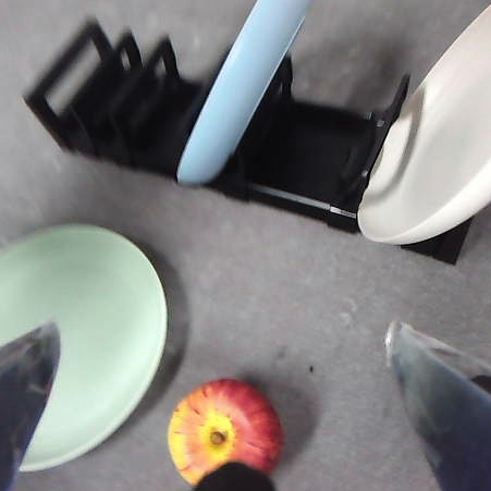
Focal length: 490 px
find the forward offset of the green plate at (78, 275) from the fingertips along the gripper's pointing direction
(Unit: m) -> ~0.278 meters.
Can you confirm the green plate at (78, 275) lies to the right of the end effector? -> No.
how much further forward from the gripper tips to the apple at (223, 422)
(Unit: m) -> ~0.123 meters.
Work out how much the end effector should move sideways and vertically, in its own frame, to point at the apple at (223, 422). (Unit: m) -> Left by 0.001 meters, then down by 0.138 meters.
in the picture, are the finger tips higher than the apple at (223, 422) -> Yes.
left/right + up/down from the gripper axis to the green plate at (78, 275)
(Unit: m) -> Left by 0.129 meters, then down by 0.113 meters.
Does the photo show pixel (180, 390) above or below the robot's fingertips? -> Below.
